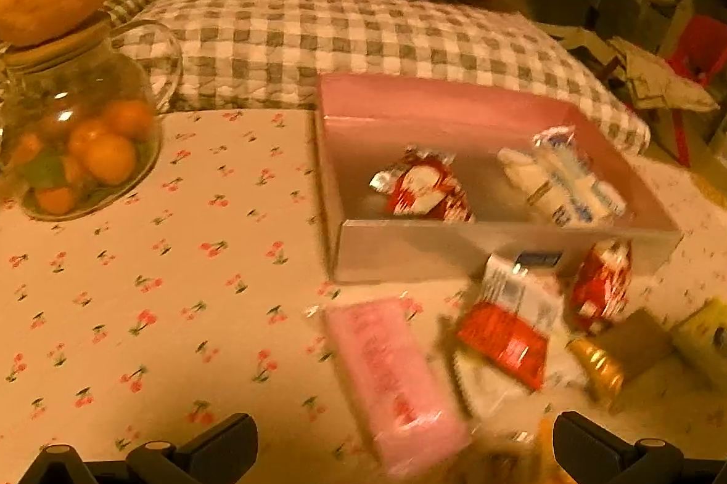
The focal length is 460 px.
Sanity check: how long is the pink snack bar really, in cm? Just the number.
8.6

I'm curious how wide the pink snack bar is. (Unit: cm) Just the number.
3.8

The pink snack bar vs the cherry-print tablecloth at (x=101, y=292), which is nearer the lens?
pink snack bar

